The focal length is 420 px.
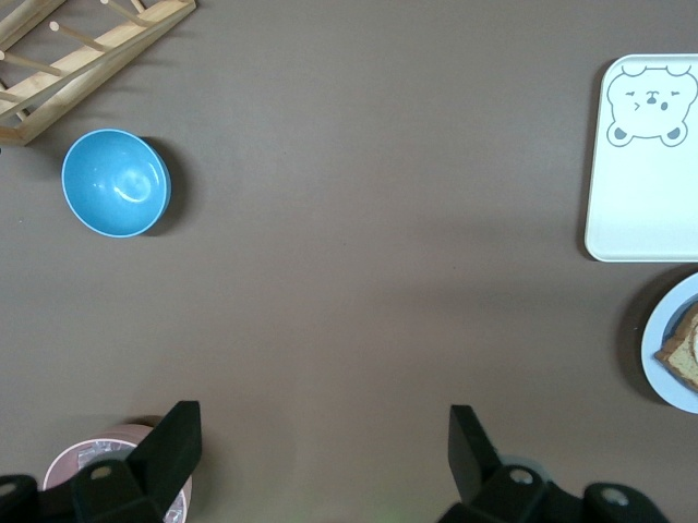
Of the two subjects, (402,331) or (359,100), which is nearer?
(359,100)

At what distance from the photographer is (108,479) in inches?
3.98

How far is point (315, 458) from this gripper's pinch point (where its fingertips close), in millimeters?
544

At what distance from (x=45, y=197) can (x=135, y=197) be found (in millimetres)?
133

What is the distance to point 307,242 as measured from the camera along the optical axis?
0.590 m

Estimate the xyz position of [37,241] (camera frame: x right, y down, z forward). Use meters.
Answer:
(-0.449, -0.036, 0.598)

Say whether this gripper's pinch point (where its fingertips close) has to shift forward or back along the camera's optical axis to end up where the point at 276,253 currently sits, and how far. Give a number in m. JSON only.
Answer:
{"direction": "forward", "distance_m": 0.429}

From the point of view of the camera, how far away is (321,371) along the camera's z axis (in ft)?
2.052

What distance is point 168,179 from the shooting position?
545 mm

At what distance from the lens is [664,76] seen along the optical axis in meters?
0.538

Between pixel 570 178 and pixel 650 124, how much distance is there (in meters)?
0.119

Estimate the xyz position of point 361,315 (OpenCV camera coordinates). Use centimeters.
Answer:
(1.3, 7.1, 60.8)

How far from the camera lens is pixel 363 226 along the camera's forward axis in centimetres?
58.4

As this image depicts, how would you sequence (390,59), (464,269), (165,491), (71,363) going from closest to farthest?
(165,491), (390,59), (464,269), (71,363)

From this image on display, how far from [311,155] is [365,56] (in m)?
0.144

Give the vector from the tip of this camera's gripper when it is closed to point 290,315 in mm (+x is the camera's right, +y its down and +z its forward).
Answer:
(-79, 9, 446)

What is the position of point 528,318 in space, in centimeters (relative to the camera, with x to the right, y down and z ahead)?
(25.3, 7.5, 60.5)

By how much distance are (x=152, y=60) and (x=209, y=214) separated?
211mm

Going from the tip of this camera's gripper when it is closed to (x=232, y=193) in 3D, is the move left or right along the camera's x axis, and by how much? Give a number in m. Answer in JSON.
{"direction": "left", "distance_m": 0.154}

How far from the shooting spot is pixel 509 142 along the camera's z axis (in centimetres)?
55.9

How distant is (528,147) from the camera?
56.0 cm

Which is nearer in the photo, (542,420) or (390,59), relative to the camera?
(390,59)

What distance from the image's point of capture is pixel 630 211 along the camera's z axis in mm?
571

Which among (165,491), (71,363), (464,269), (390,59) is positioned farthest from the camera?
(71,363)

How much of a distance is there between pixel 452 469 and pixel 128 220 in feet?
1.842

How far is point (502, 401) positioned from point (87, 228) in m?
0.651

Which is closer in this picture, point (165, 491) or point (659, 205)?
point (165, 491)
